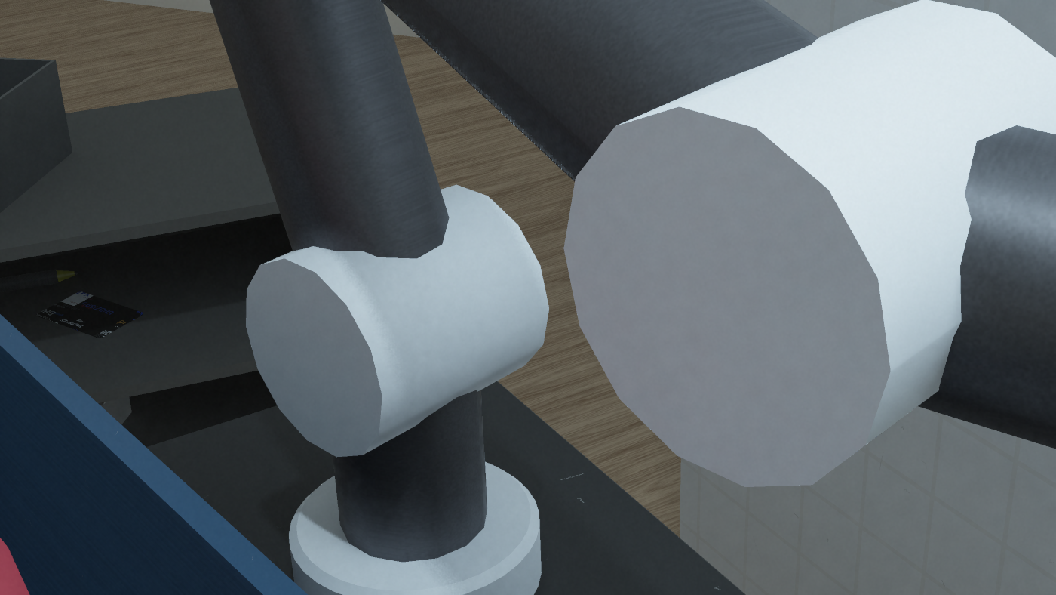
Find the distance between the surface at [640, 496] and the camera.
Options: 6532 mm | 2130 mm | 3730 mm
2130 mm
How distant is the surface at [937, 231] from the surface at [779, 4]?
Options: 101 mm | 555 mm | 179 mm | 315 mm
555 mm
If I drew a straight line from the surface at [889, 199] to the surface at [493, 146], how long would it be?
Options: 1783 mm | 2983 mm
2983 mm
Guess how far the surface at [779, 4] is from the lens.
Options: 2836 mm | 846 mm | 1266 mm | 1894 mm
846 mm
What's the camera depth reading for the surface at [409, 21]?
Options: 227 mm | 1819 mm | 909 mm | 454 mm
454 mm
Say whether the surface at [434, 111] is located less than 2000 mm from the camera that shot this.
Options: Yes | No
No
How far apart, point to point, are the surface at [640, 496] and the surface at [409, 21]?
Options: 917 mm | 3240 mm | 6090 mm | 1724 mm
1724 mm
